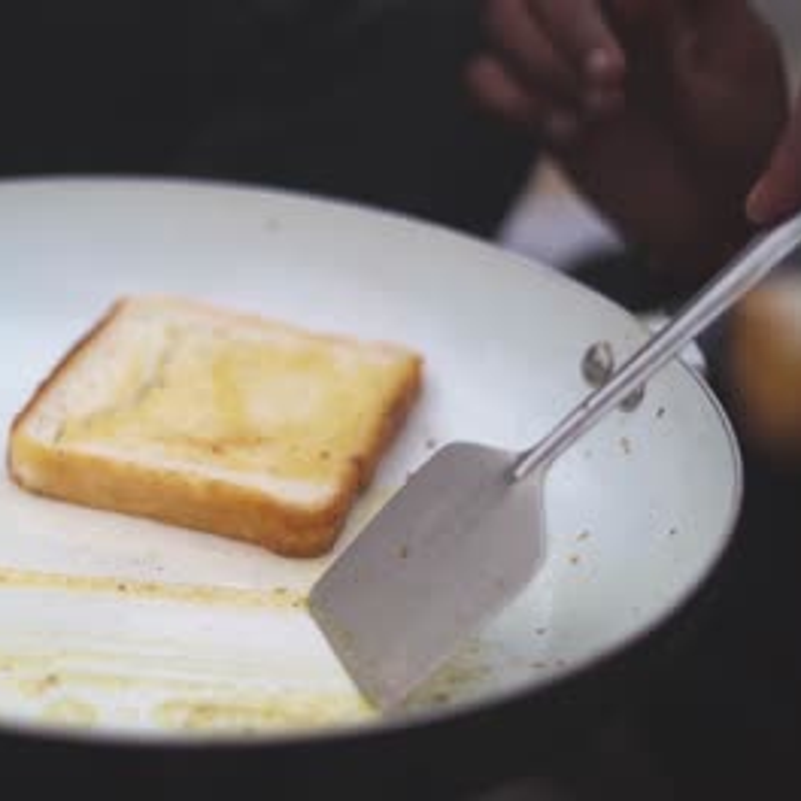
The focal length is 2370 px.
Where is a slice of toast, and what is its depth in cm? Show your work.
Location: (216, 423)
Edge pixels: (16, 420), (402, 423)
Span in pixels = sqrt((402 - 16)^2 + (423 - 420)^2) = 386 px
True span: about 11.8 cm
Depth = focal length * true span / span in pixels = 2370 * 11.8 / 386 = 72.5 cm
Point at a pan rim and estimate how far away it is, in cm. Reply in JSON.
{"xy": [128, 738], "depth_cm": 53.2}
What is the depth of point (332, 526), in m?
0.687
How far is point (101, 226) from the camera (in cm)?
80.7
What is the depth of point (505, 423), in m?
0.744
